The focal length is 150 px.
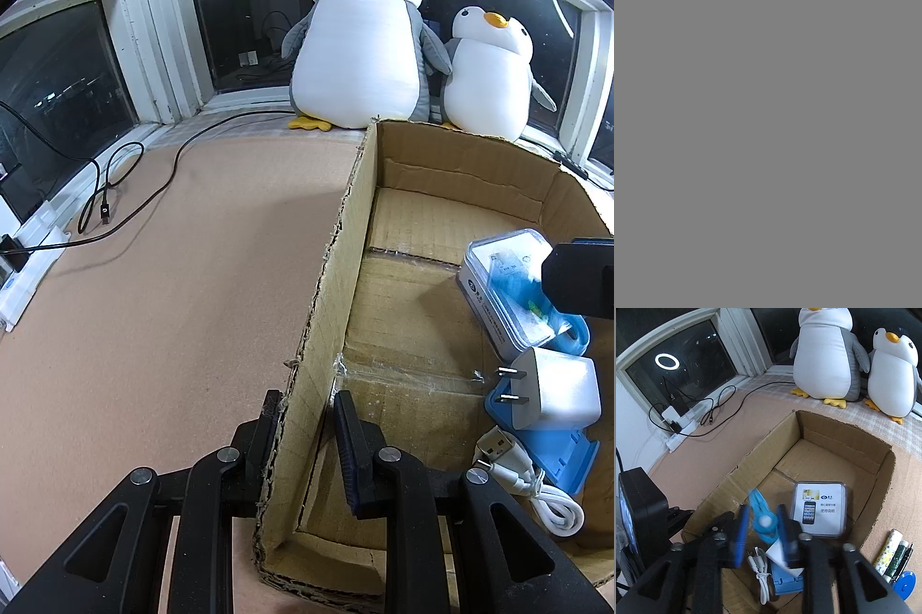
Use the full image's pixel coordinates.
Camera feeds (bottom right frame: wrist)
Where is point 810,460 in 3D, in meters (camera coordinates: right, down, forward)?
(0.067, -0.001, 0.228)

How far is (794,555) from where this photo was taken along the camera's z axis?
0.207ft

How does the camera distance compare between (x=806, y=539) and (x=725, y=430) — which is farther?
(x=725, y=430)

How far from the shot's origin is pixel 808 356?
0.854 feet

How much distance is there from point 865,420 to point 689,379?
1.841 feet

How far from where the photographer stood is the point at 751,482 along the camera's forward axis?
220 millimetres

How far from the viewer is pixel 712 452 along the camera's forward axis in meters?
0.324

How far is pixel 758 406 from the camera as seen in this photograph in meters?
0.381

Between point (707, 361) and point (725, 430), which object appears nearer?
point (725, 430)

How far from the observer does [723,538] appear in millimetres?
67

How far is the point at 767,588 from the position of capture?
0.120 meters

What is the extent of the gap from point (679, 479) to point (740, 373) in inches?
19.55

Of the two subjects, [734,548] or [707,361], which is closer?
[734,548]

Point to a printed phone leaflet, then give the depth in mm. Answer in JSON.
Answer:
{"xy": [819, 509], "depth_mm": 157}

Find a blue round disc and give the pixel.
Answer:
(905, 583)

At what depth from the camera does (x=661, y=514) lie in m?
0.071

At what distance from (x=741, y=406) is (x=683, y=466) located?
24.0 cm

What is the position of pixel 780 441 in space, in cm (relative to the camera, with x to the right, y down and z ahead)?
(1.8, -3.1, 22.9)

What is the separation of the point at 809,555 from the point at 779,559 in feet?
0.303
